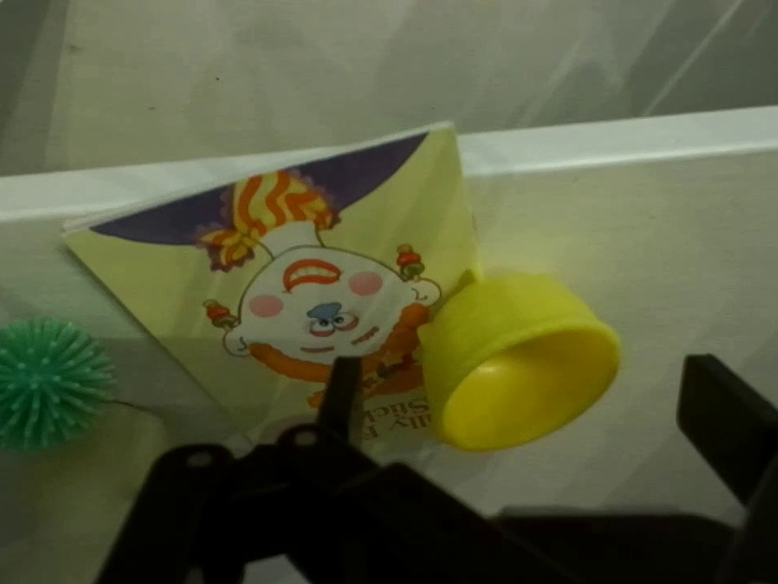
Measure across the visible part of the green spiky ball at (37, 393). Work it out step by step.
Actual span ≈ 3.7 cm
Edges: (12, 322), (56, 444)
Apparent span = sqrt((56 - 12)^2 + (444 - 322)^2) = 130 px
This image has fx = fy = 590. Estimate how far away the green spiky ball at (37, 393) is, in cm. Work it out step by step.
Distance = focal length * actual span / apparent span = 590 * 3.7 / 130 = 16.8 cm
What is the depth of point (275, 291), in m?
0.177
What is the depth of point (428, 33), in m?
0.416
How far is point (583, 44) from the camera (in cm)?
43.3
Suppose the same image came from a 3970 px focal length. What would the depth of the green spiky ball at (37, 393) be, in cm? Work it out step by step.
Distance = focal length * actual span / apparent span = 3970 * 3.7 / 130 = 113.0 cm
